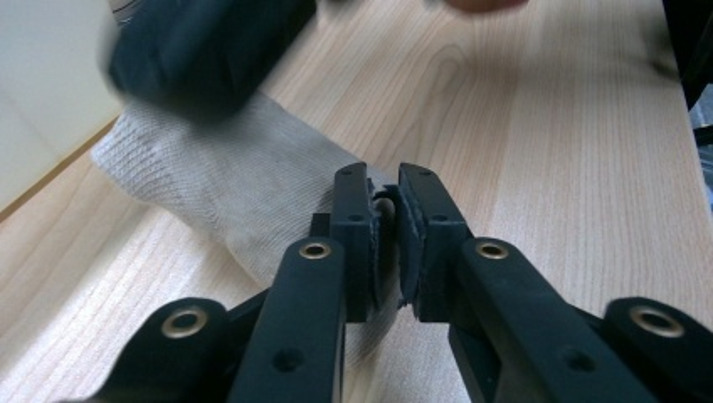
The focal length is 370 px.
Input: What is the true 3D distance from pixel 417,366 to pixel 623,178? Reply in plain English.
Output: The Euclidean distance from pixel 417,366 to pixel 623,178 measures 118 millimetres.
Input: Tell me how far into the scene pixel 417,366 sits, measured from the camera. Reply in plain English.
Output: The range from the camera to pixel 417,366 is 106 millimetres.
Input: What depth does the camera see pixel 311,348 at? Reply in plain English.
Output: Pixel 311,348 appears at a camera distance of 44 millimetres.
